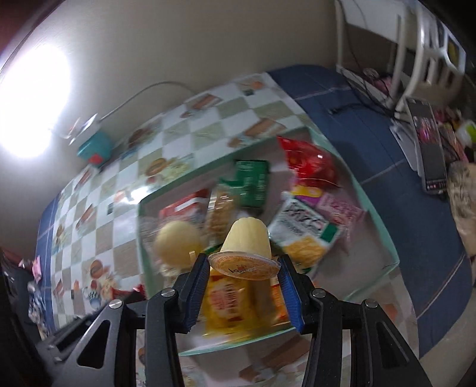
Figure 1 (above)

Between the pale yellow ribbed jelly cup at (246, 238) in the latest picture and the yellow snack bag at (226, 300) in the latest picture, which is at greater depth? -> the yellow snack bag
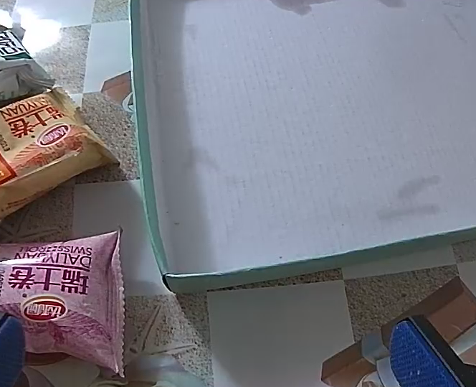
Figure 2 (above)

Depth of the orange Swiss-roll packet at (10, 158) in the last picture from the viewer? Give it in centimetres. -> 18.2 cm
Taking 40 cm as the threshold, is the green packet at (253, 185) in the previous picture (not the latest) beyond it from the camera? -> no
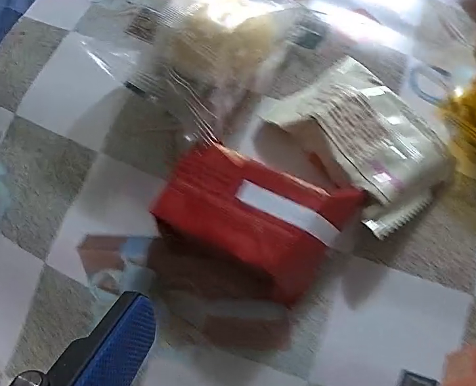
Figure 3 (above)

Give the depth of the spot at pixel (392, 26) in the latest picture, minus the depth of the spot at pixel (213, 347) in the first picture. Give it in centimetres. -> 4.5 cm
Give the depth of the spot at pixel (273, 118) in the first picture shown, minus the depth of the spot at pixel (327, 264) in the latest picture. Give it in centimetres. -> 12.5 cm
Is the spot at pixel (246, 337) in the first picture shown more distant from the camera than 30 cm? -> no
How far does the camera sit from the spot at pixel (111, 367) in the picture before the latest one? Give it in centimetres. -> 16.6 cm
